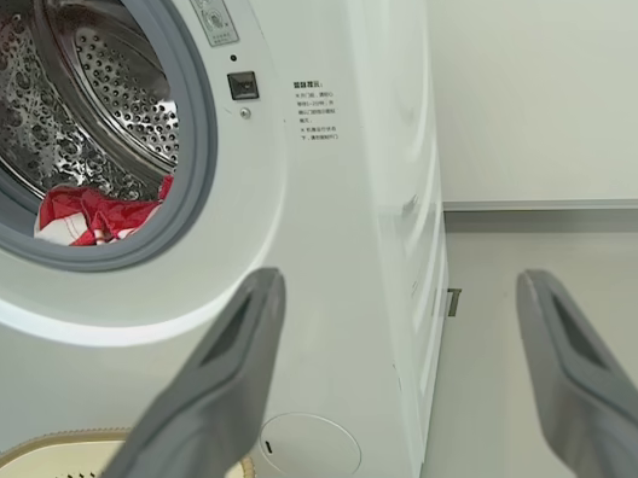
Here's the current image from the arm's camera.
depth of the surface at (602, 69) (cm)	89.7
the surface at (291, 11) depth (from camera) (cm)	40.7
camera-to-surface at (88, 321) distance (cm)	61.1
the surface at (410, 369) z distance from camera (cm)	57.2
the surface at (88, 321) distance from the surface at (602, 69) (cm)	80.8
further back: the surface at (592, 263) or the surface at (58, 156)	surface at (592, 263)
range to the surface at (400, 433) (cm)	56.8
